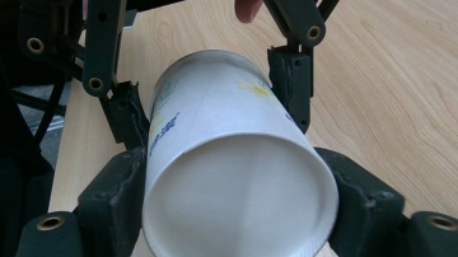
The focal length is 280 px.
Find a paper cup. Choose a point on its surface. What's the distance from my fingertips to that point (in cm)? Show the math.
Where the fingertips would meet: at (226, 168), depth ≈ 11.2 cm
Paper cup: at (241, 204), depth ≈ 7.4 cm
Ahead = object depth - fingertip depth = 7.4 - 11.2 = -3.8 cm
Right of the fingertips ≈ 0.1 cm
Down from the fingertips ≈ 0.7 cm
Total distance = √(ahead² + right² + down²) = √((-3.8)² + 0.1² + 0.7²) = 3.9 cm
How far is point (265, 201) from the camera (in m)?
0.07
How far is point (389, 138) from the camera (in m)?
0.22
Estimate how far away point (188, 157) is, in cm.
6.8
